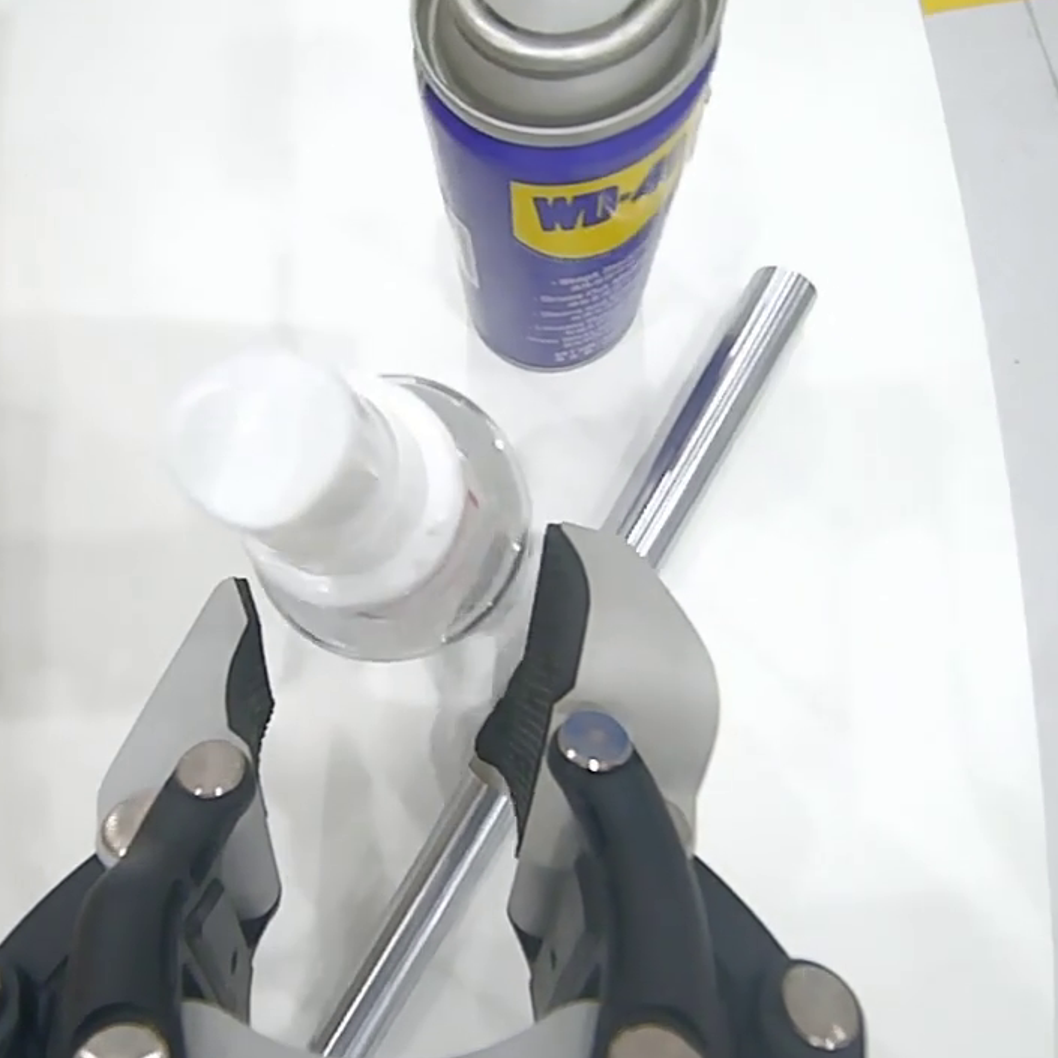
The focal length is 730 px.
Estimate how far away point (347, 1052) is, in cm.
18.6
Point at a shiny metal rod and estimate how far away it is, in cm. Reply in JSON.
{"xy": [716, 407], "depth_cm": 17.6}
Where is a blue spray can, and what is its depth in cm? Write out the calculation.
Pixel: (574, 137)
Edge pixels: (410, 37), (702, 110)
Apparent span = √((702 − 410)² + (110 − 37)²) = 301 px
Actual span ≈ 4.4 cm
Distance = focal length × actual span ÷ apparent span = 730 × 4.4 ÷ 301 = 10.7 cm
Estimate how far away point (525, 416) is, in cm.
19.3
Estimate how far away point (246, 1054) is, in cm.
5.9
